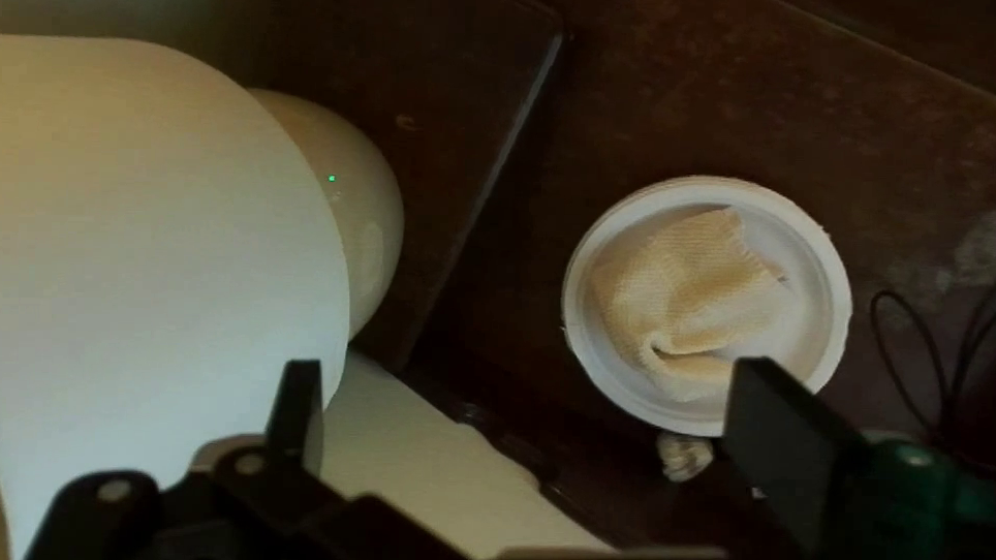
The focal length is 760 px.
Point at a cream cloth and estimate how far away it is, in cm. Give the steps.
Location: (692, 296)
Edges: (618, 351), (773, 266)
Apparent size = sqrt((773 - 618)^2 + (351 - 266)^2) = 177 px
Actual size ≈ 15.7 cm
Depth = focal length * actual size / apparent size = 760 * 15.7 / 177 = 67.4 cm
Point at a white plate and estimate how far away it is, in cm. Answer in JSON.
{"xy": [788, 239], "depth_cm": 68.7}
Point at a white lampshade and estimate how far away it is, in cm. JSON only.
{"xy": [76, 189], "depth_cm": 26.2}
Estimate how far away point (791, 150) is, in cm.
68.9
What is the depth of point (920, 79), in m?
0.639
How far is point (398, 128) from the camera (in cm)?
69.5
